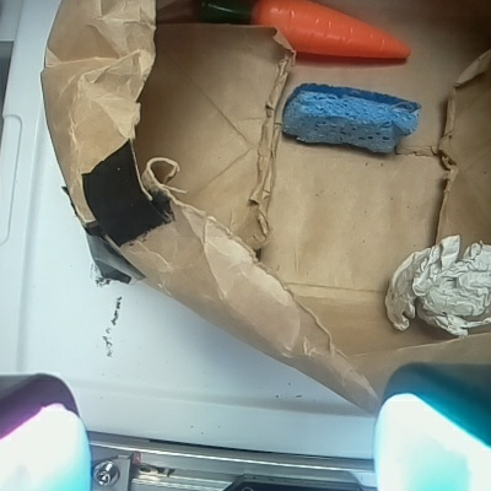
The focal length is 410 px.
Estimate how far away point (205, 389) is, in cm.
24.2
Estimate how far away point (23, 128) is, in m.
0.258
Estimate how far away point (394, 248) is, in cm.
23.7
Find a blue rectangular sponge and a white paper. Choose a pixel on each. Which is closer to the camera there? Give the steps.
Blue rectangular sponge: pixel (323, 113), depth ≈ 21.4 cm
White paper: pixel (453, 293), depth ≈ 17.8 cm
Depths: 17.8 < 21.4
Closer to the camera: white paper
